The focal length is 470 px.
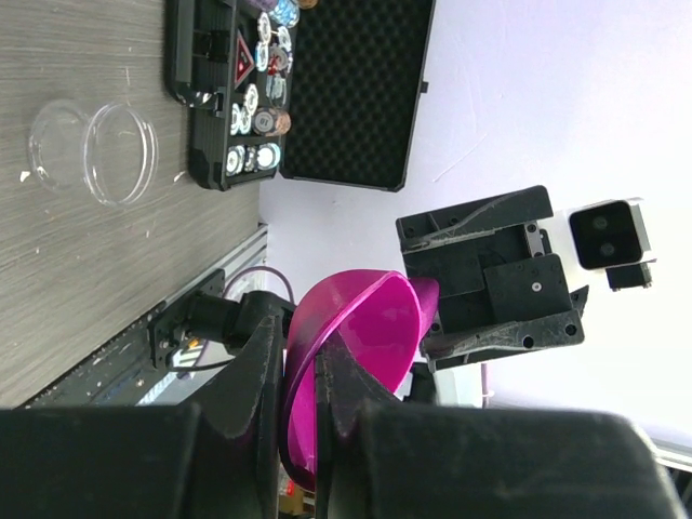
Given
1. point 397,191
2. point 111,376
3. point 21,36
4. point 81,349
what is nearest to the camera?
point 21,36

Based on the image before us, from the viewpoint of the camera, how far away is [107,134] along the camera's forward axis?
0.42 m

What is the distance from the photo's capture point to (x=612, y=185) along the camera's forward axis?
789 millimetres

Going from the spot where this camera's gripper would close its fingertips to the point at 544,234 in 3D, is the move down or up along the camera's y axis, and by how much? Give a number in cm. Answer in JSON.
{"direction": "up", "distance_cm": 3.6}

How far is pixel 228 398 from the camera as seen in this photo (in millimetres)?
77

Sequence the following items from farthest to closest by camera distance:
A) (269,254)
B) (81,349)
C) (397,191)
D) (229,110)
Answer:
(269,254) > (397,191) > (229,110) > (81,349)

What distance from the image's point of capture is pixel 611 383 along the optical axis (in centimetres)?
91.6

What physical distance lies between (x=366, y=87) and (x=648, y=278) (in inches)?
21.28

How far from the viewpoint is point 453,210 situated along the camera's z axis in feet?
1.10

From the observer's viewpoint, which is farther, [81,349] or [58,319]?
[81,349]

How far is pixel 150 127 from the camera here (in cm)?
48.3

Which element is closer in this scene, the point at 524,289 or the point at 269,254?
the point at 524,289

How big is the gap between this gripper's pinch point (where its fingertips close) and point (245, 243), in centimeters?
70.0

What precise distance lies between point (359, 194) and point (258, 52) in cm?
33.7

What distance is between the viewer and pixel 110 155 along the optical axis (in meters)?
0.43

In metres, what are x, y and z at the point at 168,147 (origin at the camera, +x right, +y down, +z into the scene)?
(-0.208, -0.131, 0.528)

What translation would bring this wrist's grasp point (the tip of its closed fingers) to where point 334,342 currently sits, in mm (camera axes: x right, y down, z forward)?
(14, 1, -36)

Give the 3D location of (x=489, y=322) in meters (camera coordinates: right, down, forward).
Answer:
(0.098, 0.044, 0.332)

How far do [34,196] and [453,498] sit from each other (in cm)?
41.4

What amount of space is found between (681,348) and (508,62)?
0.58 metres

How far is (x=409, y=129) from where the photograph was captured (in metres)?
0.77

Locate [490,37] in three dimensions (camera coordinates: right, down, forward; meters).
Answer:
(0.220, -0.341, 0.739)

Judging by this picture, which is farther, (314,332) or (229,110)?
(229,110)

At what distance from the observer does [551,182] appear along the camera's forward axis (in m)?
0.80

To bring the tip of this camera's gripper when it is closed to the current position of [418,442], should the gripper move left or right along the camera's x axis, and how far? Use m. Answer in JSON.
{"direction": "right", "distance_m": 0.022}

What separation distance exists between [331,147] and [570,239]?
0.50 metres

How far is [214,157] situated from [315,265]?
0.41 metres
